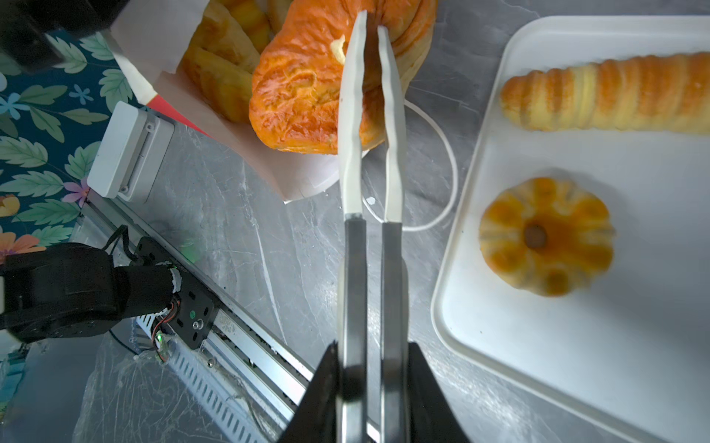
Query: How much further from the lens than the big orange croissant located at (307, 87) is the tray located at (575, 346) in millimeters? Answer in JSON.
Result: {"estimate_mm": 78}
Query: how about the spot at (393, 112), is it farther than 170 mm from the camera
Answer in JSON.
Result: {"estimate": false}
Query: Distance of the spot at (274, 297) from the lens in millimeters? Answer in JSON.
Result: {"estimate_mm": 315}
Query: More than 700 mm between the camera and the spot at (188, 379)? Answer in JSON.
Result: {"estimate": false}
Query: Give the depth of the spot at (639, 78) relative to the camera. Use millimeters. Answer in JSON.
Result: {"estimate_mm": 185}
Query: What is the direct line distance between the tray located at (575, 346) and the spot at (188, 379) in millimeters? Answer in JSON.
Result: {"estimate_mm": 450}
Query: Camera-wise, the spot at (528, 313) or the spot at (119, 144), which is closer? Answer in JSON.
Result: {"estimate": "spot at (528, 313)"}
